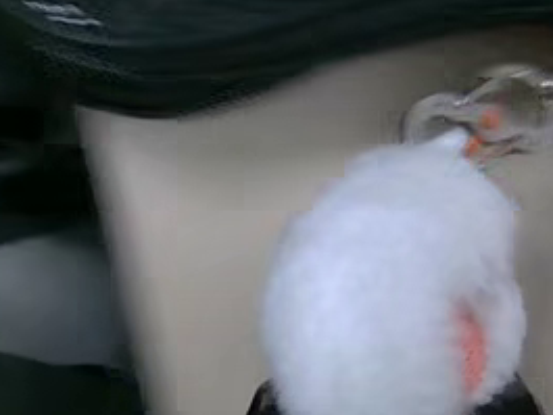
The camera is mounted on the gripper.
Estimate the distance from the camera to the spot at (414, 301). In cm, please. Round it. 7
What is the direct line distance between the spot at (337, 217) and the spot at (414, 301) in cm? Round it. 1
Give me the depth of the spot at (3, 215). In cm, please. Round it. 90
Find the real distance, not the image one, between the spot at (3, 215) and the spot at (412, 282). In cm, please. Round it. 88
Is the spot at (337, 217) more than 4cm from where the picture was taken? yes
